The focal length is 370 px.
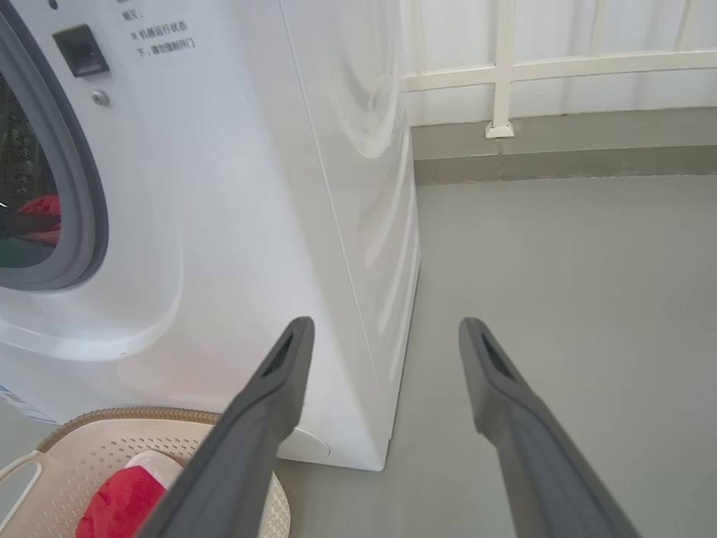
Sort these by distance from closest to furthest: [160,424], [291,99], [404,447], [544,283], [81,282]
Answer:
[291,99], [81,282], [160,424], [404,447], [544,283]

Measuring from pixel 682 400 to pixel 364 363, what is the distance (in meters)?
0.475

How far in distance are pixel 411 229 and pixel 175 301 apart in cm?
45.2

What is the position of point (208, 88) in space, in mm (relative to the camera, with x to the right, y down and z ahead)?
(-69, -83, 176)

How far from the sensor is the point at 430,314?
0.675m

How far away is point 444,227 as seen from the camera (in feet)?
2.956

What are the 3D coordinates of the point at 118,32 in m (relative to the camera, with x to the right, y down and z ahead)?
(-0.106, -0.104, 0.168)

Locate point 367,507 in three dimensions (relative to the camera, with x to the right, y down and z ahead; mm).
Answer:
(11, 299, 433)

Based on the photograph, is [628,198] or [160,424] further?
[628,198]

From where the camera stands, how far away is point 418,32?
1.064 m

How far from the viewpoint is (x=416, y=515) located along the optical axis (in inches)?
16.41

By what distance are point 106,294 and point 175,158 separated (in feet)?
0.680

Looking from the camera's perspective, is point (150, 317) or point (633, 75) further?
point (633, 75)

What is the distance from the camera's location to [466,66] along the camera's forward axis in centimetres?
109.4

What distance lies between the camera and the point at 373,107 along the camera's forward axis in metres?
0.377

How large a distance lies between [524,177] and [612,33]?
437mm

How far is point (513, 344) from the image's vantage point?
1.954 ft

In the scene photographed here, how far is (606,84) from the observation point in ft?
3.521

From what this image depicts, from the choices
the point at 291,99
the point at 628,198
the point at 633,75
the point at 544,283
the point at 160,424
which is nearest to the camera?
the point at 291,99

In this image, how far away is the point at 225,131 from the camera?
187 millimetres

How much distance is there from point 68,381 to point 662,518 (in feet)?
2.350

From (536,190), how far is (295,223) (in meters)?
0.929

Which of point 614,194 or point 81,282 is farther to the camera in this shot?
point 614,194
